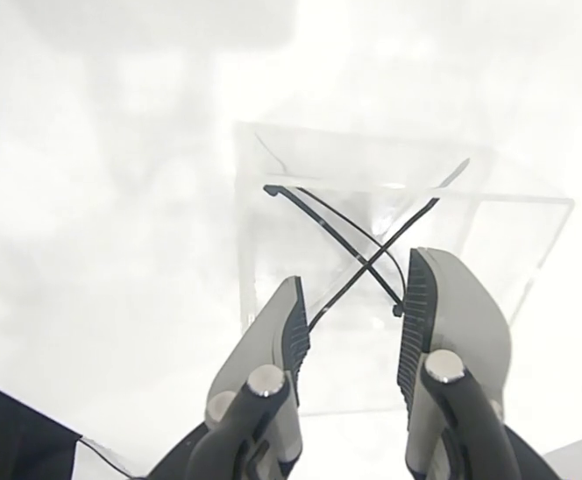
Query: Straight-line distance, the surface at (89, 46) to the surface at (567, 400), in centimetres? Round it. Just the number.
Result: 30
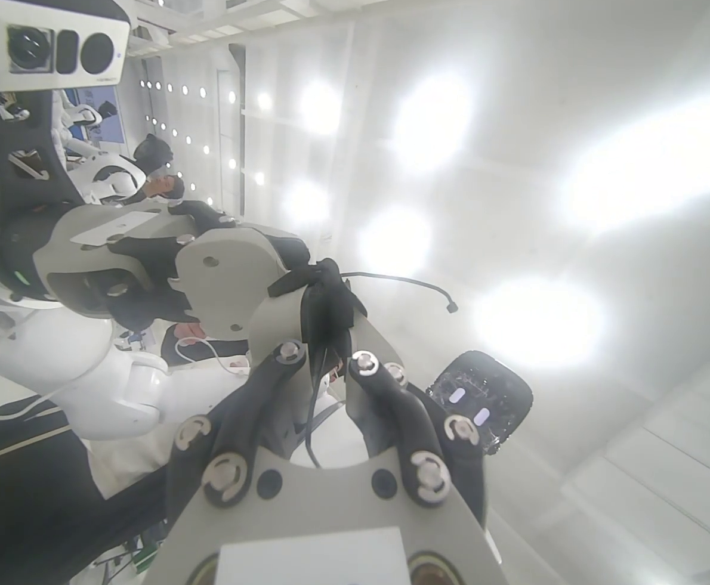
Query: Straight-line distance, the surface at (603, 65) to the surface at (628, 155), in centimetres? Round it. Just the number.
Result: 84
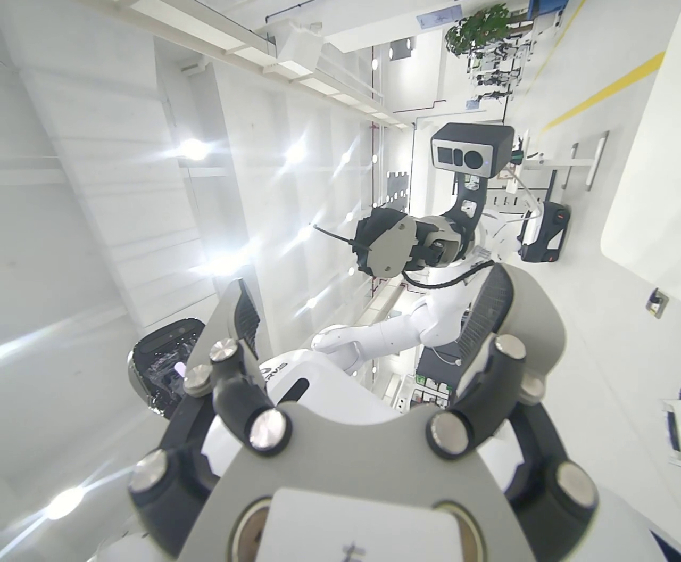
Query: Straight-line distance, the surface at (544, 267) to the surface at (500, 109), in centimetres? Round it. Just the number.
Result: 554
